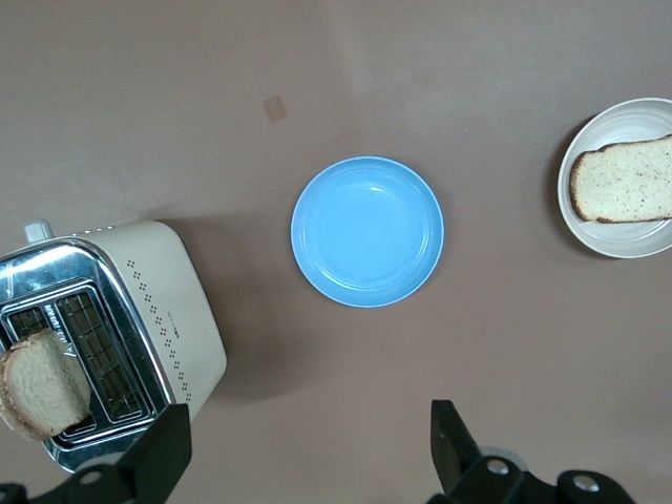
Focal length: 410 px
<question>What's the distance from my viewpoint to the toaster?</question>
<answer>Depth: 39.0 cm.</answer>
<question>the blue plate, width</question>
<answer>I'd put it at 19.9 cm.</answer>
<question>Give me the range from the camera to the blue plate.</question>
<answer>It's 54.2 cm away.</answer>
